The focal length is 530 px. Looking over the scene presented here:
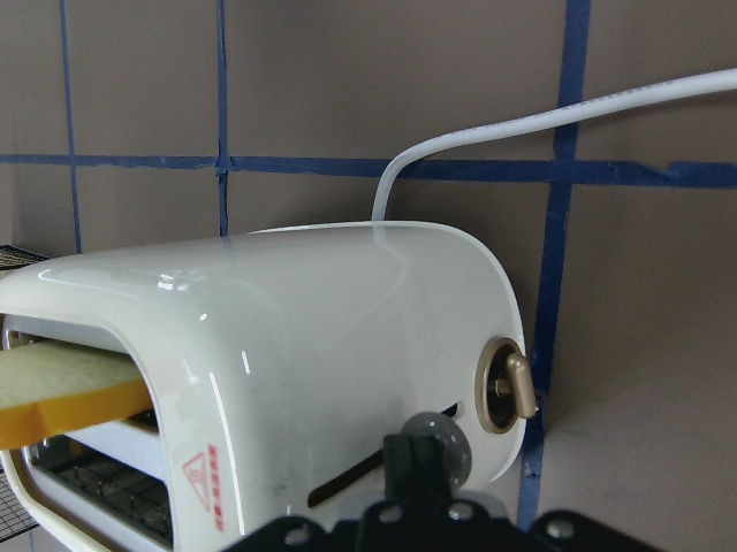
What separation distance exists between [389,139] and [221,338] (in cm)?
17.6

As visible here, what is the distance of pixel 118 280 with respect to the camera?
0.563 ft

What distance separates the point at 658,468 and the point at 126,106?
460 millimetres

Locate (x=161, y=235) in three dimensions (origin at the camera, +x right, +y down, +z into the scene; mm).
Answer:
(-178, -31, 443)

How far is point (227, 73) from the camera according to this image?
0.364m

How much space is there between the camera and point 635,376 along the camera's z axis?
0.226m

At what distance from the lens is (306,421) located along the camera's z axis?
0.481 feet

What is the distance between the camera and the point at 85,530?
222 mm

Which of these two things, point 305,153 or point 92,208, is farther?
point 92,208

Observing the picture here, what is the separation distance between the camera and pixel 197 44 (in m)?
0.380

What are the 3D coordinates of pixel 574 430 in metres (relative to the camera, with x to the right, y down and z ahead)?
(0.092, 0.073, 0.245)

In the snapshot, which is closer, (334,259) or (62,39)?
(334,259)

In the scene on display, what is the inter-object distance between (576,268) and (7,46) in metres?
0.669

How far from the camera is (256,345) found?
5.80 inches

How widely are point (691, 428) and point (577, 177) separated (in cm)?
11.3

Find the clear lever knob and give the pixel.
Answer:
[448,452]

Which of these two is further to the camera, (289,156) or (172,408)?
(289,156)

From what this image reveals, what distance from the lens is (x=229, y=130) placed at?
370 mm
